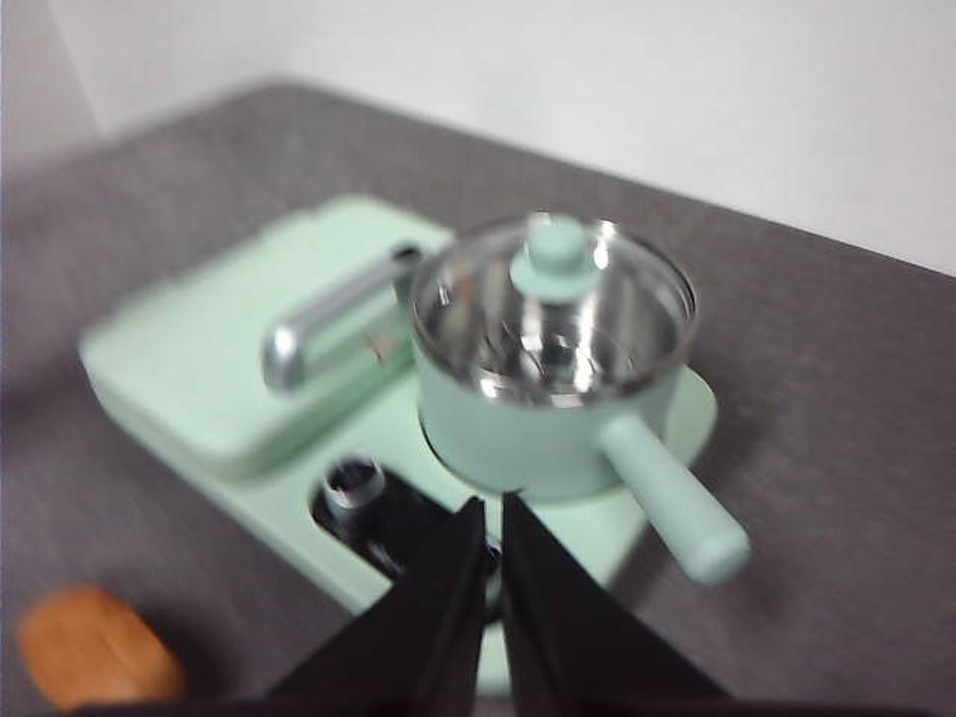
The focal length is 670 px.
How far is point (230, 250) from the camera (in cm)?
66.8
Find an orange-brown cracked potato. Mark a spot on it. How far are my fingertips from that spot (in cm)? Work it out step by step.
Where the fingertips would meet: at (495, 518), depth ≈ 12.3 cm
Orange-brown cracked potato: at (87, 649), depth ≈ 32.7 cm
Forward = object depth - fingertip depth = 32.7 - 12.3 = 20.4 cm
Right of the fingertips ≈ -19.6 cm
Down from the fingertips ≈ 11.3 cm
Straight-line distance = √(forward² + right² + down²) = √(20.4² + (-19.6)² + 11.3²) = 30.5 cm
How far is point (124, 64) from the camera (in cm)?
129.2
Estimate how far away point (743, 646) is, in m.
0.38
